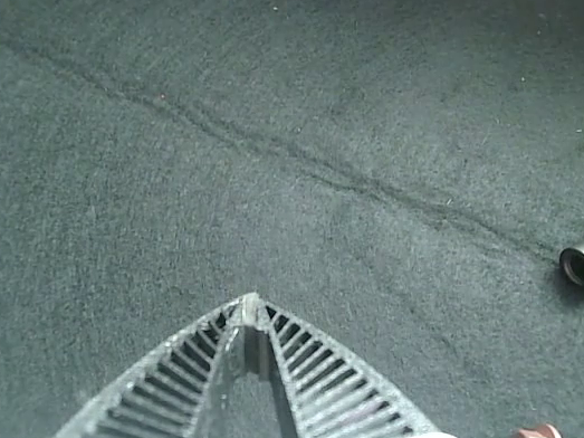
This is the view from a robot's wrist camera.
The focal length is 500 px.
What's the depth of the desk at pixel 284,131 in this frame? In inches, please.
Approx. 10.6 inches
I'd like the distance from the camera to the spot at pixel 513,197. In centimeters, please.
Approx. 22.9 centimeters
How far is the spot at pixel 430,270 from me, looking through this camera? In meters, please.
Approx. 0.208 meters
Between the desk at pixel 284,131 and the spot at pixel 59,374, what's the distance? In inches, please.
Approx. 6.1 inches
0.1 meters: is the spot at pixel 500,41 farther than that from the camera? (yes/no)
Yes
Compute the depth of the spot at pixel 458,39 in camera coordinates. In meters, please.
Approx. 0.308 meters
